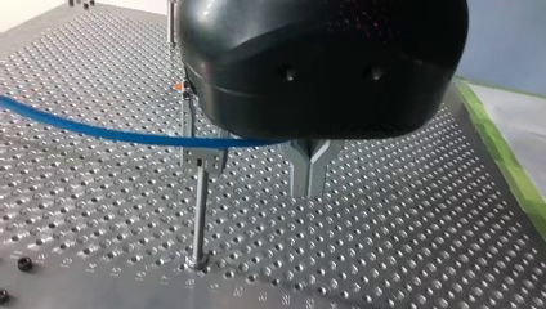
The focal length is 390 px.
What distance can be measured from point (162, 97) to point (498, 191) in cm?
47.8

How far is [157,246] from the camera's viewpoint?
347 millimetres

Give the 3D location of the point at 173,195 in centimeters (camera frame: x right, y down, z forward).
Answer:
(-10.6, 3.3, 40.4)

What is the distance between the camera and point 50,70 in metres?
0.572

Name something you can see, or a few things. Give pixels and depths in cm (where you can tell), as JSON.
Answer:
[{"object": "thin post", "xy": [201, 213], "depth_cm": 30.7}, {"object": "clip", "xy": [205, 157], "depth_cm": 27.3}, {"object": "cable", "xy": [97, 133]}]

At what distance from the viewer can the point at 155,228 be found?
36.3cm

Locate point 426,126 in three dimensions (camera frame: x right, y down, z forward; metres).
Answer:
(0.246, -0.059, 0.641)

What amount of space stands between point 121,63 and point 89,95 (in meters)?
0.117

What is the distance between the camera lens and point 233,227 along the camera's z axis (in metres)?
0.381

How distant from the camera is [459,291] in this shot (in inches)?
14.37

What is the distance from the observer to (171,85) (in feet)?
1.965

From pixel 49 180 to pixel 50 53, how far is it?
322 millimetres

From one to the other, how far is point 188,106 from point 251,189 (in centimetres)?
19.1

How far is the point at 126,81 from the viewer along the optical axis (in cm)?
58.3

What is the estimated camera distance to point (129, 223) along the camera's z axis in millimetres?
367

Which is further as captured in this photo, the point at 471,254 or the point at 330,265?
the point at 471,254

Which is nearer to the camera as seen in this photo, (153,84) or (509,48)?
(153,84)

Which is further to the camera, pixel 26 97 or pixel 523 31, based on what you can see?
pixel 523 31
